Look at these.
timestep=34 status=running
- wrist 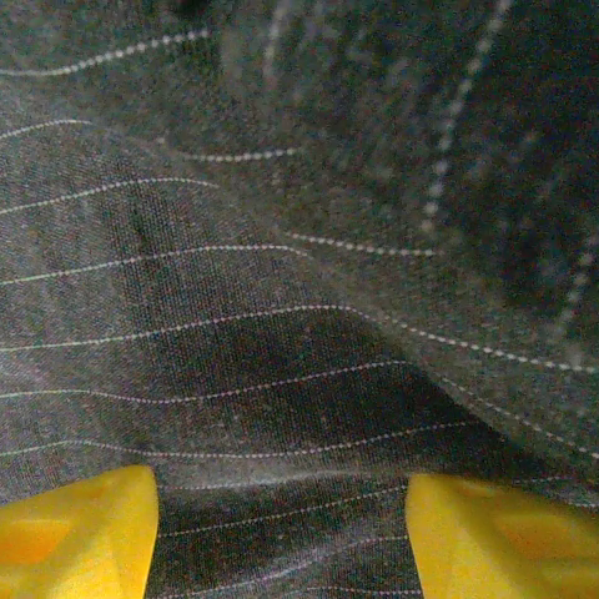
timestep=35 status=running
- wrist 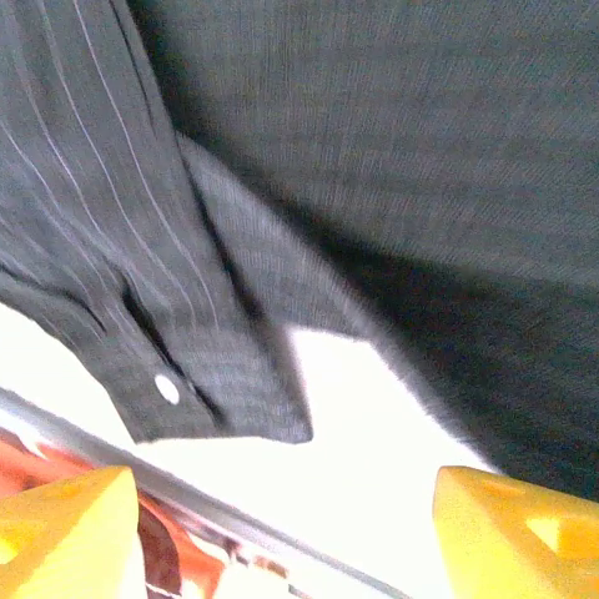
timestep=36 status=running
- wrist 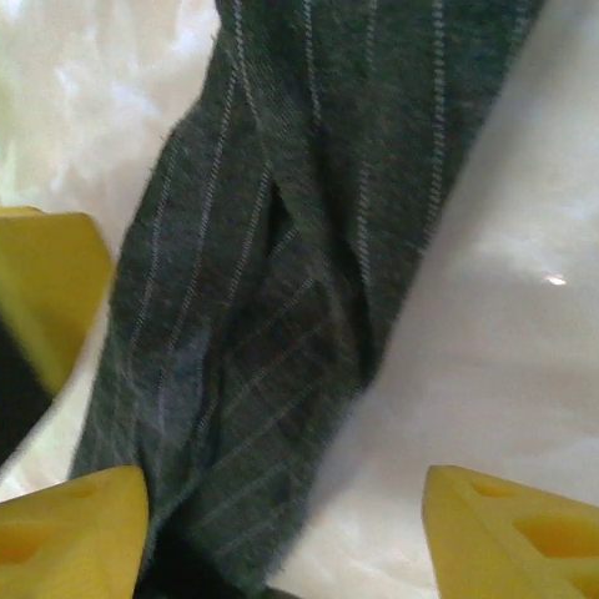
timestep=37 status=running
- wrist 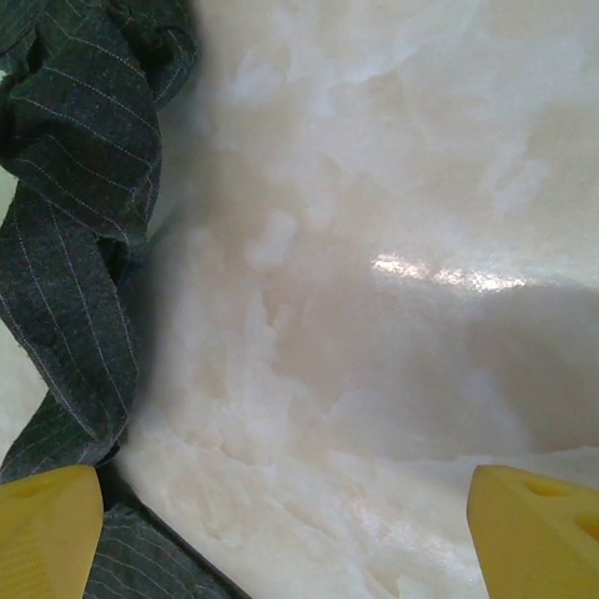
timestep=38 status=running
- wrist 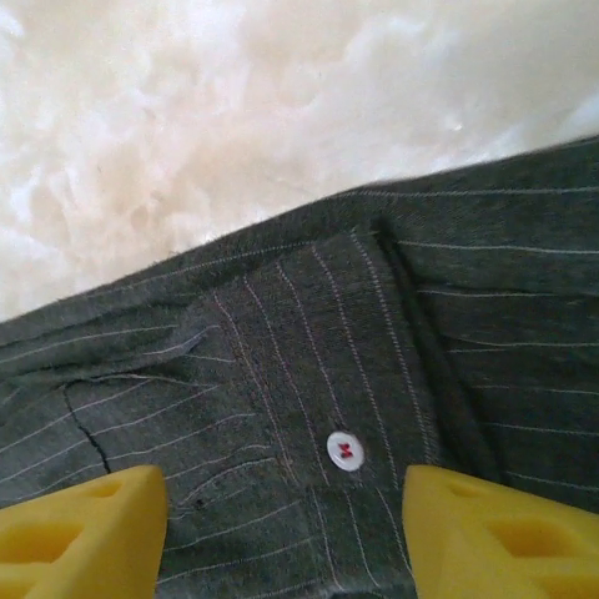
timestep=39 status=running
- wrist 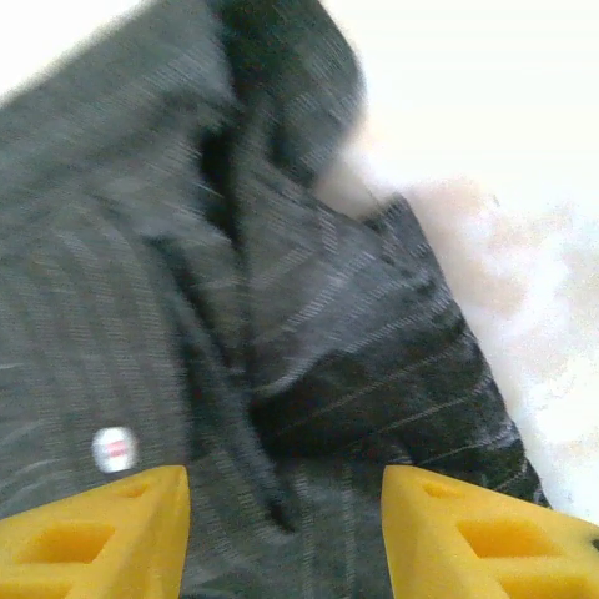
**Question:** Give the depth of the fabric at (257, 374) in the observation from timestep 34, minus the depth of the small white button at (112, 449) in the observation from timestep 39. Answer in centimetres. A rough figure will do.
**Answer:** -3 cm

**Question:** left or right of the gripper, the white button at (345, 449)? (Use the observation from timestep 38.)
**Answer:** right

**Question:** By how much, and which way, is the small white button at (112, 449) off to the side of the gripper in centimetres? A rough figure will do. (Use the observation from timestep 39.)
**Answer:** 4 cm to the left

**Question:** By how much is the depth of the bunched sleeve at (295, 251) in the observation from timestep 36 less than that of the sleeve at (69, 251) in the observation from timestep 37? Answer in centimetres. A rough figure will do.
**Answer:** 4 cm

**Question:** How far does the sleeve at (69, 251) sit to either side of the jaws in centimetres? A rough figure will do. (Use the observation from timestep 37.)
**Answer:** 7 cm to the left

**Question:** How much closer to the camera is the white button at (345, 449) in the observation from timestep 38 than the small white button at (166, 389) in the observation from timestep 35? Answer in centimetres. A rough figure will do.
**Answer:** 8 cm

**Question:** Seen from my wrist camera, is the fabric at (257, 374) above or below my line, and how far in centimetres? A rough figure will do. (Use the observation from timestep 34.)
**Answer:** 2 cm up

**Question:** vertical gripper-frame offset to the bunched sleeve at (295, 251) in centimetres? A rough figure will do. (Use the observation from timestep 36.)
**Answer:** 3 cm up

